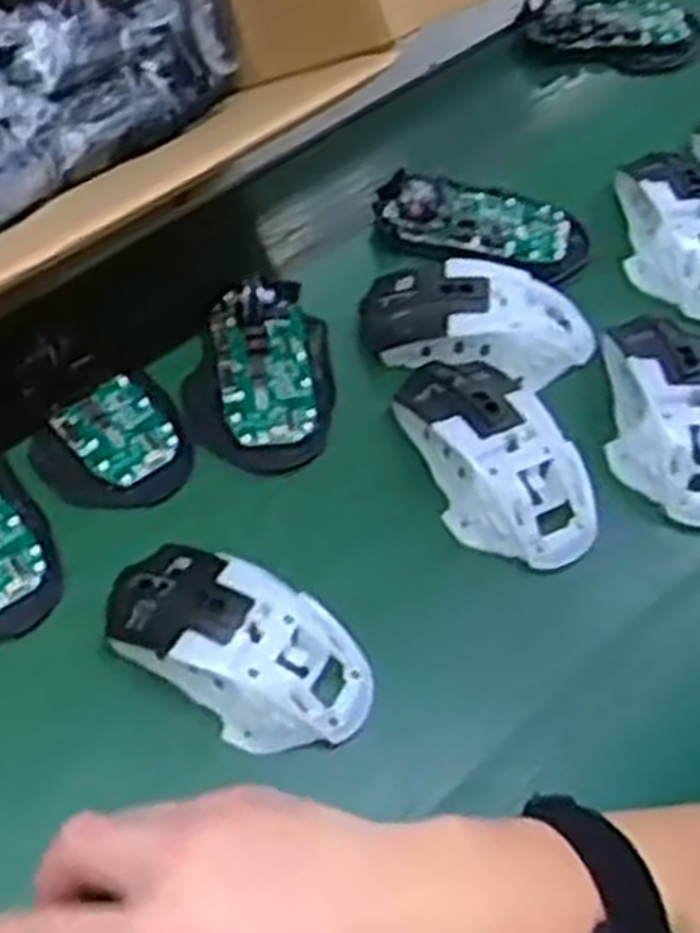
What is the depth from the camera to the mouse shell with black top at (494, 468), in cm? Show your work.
Edge pixels: (449, 366), (547, 573)
Actual size parallel to the image plane ≈ 10.7 cm
Size in the image = √((547 − 449)² + (573 − 366)²) = 229 px
Focal length ≈ 1160 px
Distance from the camera = focal length × actual size / size in the image = 1160 × 10.7 / 229 = 54.2 cm
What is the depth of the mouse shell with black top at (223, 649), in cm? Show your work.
Edge pixels: (136, 562), (354, 737)
Actual size parallel to the image plane ≈ 11.7 cm
Size in the image = √((354 − 136)² + (737 − 562)²) = 280 px
Distance from the camera = focal length × actual size / size in the image = 1160 × 11.7 / 280 = 48.5 cm
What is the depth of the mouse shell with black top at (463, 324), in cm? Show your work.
Edge pixels: (359, 305), (596, 342)
Actual size parallel to the image plane ≈ 12.0 cm
Size in the image = √((596 − 359)² + (342 − 305)²) = 240 px
Distance from the camera = focal length × actual size / size in the image = 1160 × 12.0 / 240 = 58.0 cm
